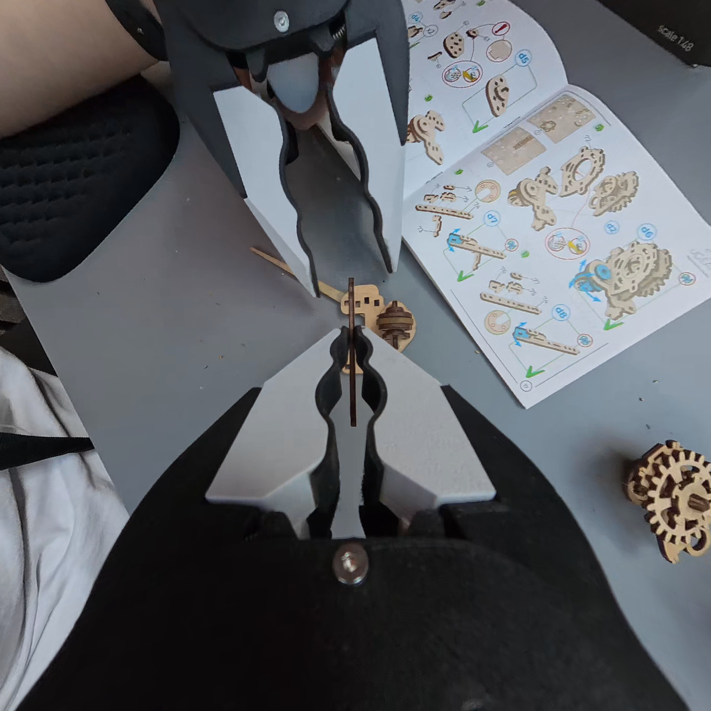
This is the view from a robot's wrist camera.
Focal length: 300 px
From the spot at pixel [111, 62], how far is the plate at [365, 304] (m)? Roughly is fine. Format: JSON
Answer:
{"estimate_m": 0.24}
From the spot at pixel [706, 303], how far is the spot at pixel [317, 379] (m)? Roughly is fine. Format: JSON
Answer:
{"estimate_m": 0.22}
From the spot at pixel [189, 387], how far is the spot at pixel [350, 160] (m)? Roughly is fine. Format: JSON
Answer:
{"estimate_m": 0.19}
From the spot at pixel [19, 210], how far is the spot at pixel [670, 70] (m)? Roughly is fine. Format: JSON
Answer:
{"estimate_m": 0.46}
